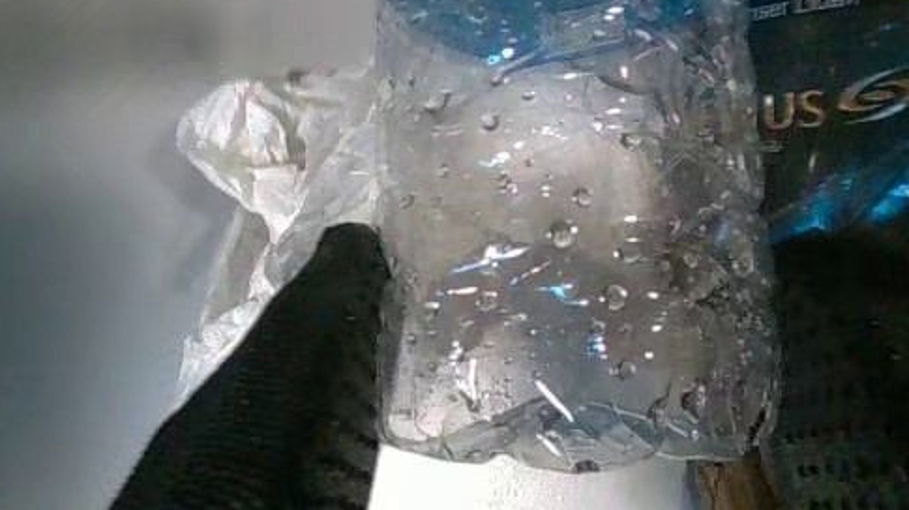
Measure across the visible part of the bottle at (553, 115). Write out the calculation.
True span ≈ 4.9 cm
Edges: (380, 118), (755, 112)
Apparent span = √((755 - 380)² + (118 - 112)²) = 375 px
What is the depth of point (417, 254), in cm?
9.3
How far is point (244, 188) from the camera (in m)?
0.124
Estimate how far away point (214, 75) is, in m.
0.133
